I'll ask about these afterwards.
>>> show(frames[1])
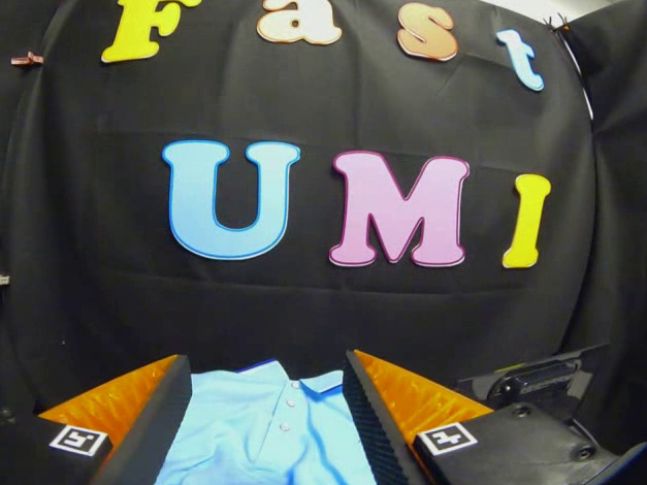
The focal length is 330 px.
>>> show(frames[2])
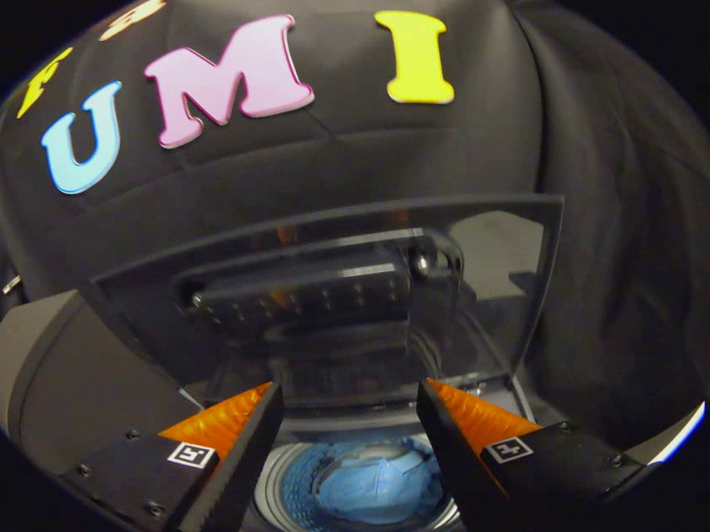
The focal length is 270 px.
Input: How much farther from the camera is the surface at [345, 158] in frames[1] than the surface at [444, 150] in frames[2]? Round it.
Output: 21cm.
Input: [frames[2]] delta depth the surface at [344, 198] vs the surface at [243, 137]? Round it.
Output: 12cm.
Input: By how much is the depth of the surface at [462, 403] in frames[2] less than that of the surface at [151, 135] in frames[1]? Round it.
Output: 60cm.
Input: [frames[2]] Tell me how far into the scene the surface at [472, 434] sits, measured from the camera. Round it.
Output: 8cm.
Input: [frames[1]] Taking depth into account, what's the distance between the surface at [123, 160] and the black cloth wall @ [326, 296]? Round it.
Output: 65cm.
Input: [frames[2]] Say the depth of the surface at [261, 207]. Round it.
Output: 58cm.
